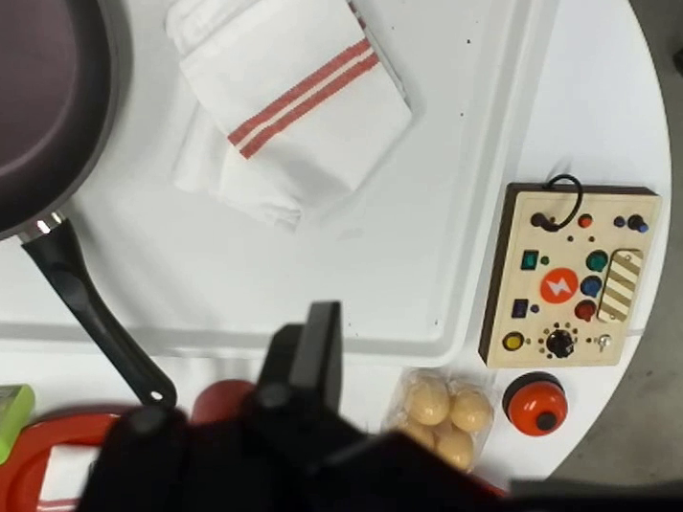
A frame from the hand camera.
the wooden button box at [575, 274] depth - 0.681 metres
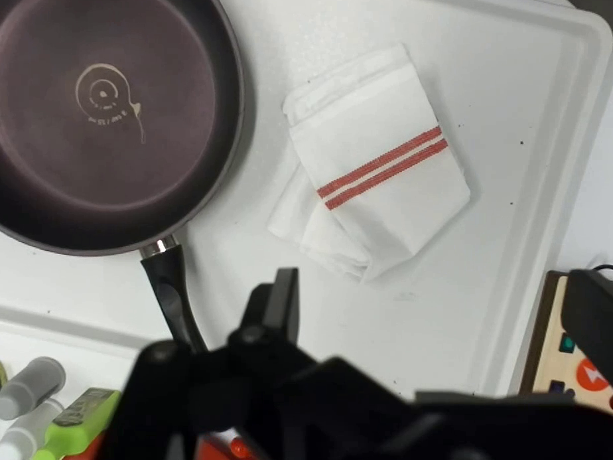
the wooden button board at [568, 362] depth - 0.505 metres
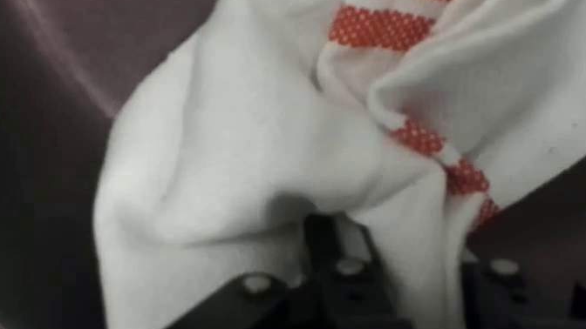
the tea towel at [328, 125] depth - 0.144 metres
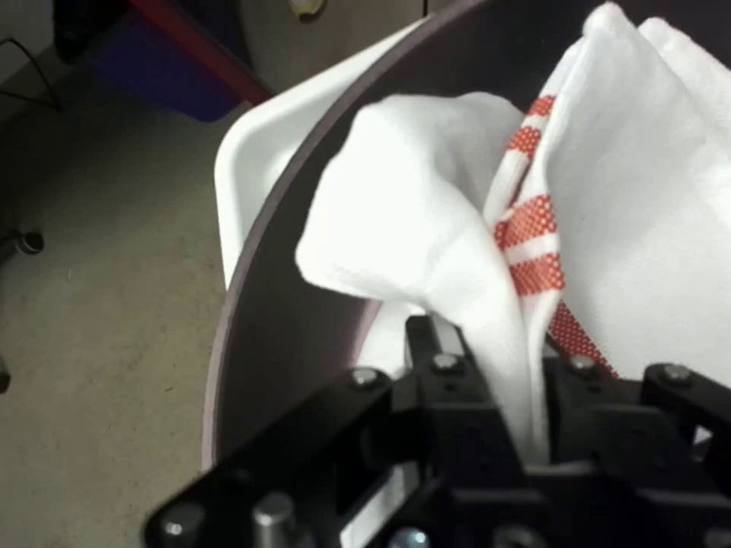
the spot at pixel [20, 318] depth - 1.712 metres
